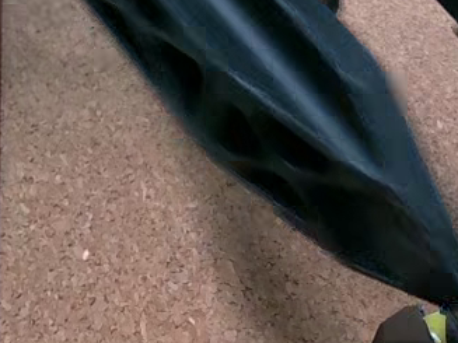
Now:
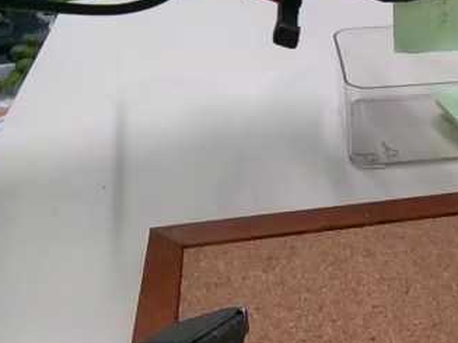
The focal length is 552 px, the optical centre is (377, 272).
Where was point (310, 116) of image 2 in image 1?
out of view
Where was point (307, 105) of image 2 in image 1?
out of view
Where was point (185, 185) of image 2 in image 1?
out of view
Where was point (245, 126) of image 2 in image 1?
out of view
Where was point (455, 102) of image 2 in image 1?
out of view
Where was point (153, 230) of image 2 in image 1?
out of view
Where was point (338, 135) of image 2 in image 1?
out of view
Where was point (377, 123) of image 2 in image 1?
out of view
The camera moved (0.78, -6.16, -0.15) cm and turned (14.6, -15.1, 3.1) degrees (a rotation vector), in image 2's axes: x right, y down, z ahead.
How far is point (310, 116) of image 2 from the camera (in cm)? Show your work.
Match in image 1: out of view, so can't triangulate
Depth: about 40.7 cm
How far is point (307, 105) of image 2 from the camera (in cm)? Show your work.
Match in image 1: out of view, so can't triangulate
Depth: about 42.0 cm
